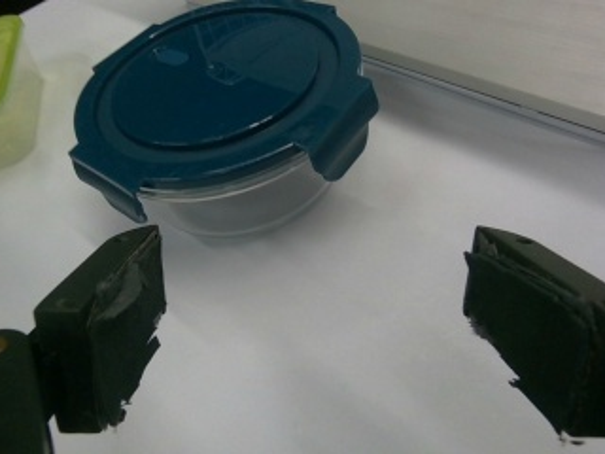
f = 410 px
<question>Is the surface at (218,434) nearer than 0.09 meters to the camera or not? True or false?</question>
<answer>false</answer>
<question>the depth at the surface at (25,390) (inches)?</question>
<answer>approximately 2 inches</answer>
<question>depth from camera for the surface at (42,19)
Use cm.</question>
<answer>approximately 43 centimeters</answer>
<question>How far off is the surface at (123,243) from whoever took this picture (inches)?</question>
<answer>approximately 3 inches</answer>
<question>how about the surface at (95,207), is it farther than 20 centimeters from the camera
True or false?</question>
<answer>true</answer>
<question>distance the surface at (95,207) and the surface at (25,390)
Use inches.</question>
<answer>approximately 9 inches</answer>
